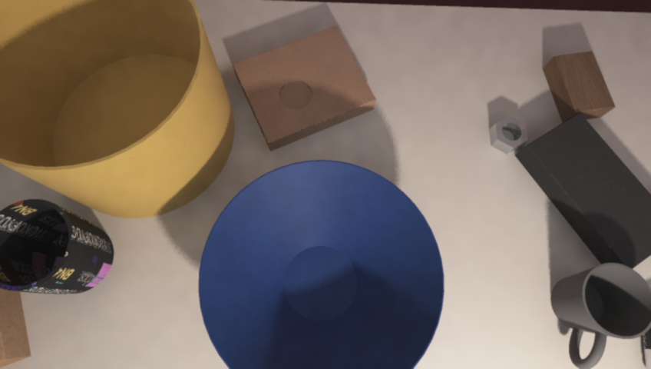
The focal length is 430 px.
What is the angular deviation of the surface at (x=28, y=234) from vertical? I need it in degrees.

2°

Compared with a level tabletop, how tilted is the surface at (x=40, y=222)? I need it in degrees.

88°

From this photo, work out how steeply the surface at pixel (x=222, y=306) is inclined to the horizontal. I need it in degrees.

49°

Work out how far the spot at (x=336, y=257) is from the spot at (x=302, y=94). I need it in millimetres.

205 millimeters

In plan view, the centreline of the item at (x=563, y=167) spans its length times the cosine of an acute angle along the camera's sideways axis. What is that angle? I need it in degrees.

58°

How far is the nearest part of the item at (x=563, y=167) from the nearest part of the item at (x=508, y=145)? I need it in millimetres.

6 millimeters

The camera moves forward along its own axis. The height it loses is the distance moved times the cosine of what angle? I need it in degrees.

18°

